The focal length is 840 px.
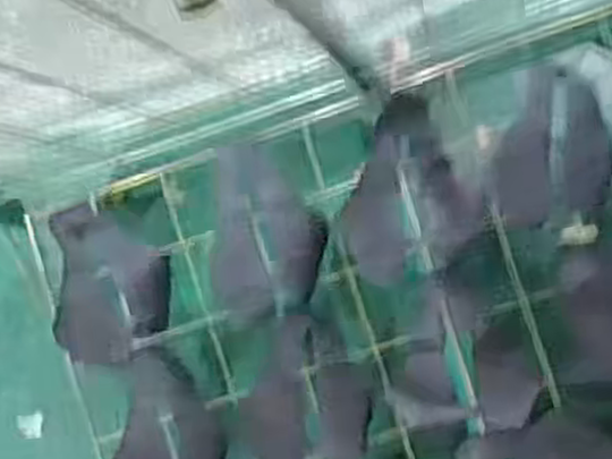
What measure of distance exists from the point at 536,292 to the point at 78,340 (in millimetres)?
604

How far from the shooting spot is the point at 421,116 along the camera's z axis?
3.606 feet

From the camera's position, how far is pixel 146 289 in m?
1.19

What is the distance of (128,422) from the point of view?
116.2 centimetres

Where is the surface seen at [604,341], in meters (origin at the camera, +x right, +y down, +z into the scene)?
(0.380, 0.141, 1.013)

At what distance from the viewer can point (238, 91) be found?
93.7cm

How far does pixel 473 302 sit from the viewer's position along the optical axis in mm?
1051

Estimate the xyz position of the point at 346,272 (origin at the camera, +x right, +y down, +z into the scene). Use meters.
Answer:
(0.057, 0.058, 1.120)

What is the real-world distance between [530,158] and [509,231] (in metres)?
0.10

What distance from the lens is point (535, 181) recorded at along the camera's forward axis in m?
1.06

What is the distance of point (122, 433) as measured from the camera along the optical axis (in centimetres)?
115.9

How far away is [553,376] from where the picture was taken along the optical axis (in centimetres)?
102.4

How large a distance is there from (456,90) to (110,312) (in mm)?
543

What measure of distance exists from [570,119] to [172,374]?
624 millimetres

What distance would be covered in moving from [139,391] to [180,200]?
26.1 centimetres

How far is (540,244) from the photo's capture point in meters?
1.05

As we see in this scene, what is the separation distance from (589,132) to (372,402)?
45.7 centimetres

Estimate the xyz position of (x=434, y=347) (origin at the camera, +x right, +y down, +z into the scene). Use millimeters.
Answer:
(165, 150, 1054)
